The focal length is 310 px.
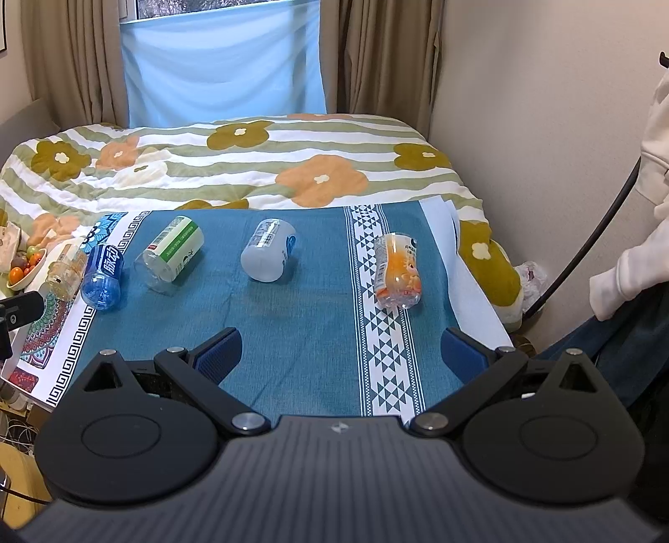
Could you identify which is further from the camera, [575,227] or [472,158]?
[472,158]

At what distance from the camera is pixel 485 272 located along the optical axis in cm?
63.5

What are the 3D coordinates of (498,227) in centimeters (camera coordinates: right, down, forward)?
(59.2, -12.0, 104.7)

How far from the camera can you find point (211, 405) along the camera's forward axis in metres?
0.061

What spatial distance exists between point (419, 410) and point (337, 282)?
0.696ft

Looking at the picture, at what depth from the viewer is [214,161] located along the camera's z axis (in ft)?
3.426

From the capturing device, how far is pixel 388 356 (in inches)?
14.40

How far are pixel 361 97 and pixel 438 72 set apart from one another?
16.53 inches

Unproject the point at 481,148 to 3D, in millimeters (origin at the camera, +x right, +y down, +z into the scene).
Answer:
(558, -438, 1081)

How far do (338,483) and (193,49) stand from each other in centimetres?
183.4

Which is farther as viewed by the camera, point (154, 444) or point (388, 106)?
point (388, 106)

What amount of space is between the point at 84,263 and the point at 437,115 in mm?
1521

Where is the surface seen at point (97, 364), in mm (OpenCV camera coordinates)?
(-72, 31, 68)

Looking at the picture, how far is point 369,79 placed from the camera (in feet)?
4.563

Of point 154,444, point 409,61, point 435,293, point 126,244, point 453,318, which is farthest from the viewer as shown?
point 409,61

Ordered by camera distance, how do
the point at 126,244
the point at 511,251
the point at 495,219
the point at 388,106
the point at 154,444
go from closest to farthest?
the point at 154,444
the point at 126,244
the point at 511,251
the point at 495,219
the point at 388,106

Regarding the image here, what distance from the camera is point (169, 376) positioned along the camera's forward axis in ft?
0.234

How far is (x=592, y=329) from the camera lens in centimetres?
33.1

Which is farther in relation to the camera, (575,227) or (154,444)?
(575,227)

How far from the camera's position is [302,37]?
1.308 meters

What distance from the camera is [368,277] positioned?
45.6cm

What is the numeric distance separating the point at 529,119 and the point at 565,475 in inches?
41.70

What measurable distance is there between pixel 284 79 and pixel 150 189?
97.3 centimetres
